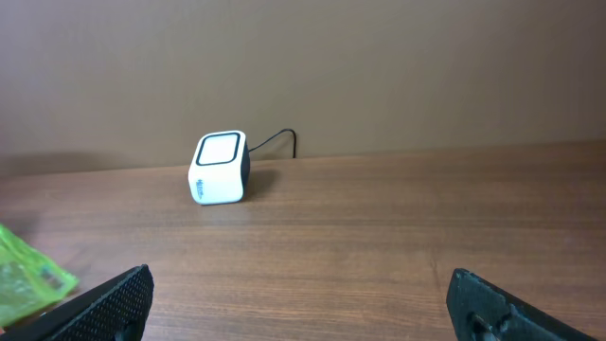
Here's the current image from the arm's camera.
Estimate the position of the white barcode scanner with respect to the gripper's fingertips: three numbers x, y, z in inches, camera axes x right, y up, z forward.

(-5.1, 1.4, 15.8)

